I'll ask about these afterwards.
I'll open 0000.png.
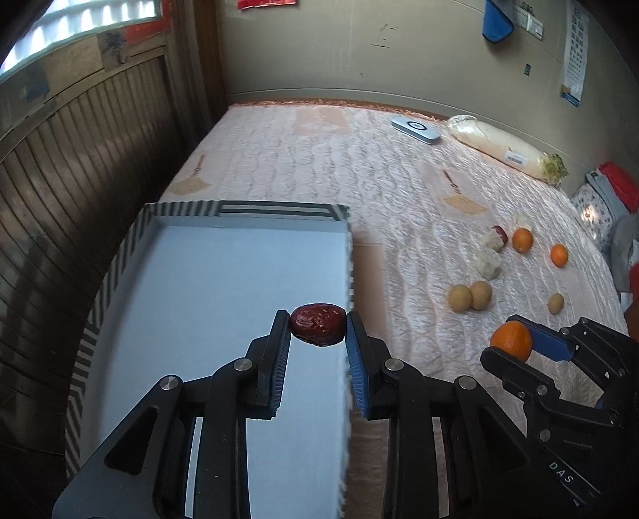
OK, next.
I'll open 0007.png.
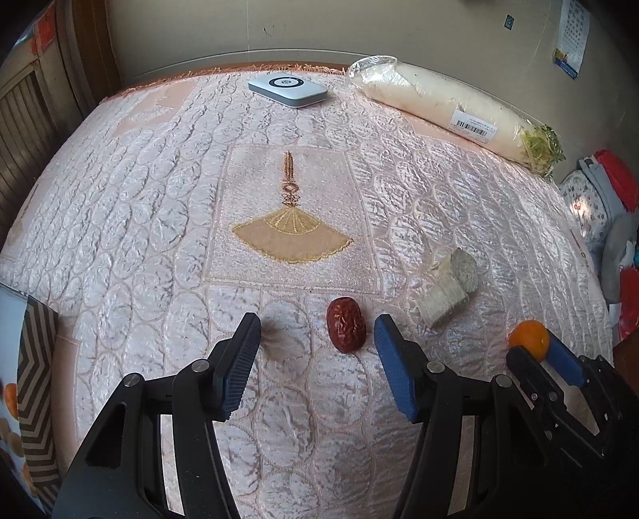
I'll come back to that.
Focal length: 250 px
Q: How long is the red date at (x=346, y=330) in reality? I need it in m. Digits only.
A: 0.029
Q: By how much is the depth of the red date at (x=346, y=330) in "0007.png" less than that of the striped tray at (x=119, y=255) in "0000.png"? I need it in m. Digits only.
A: 0.070
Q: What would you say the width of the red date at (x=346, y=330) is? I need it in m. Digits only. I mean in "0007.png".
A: 0.019
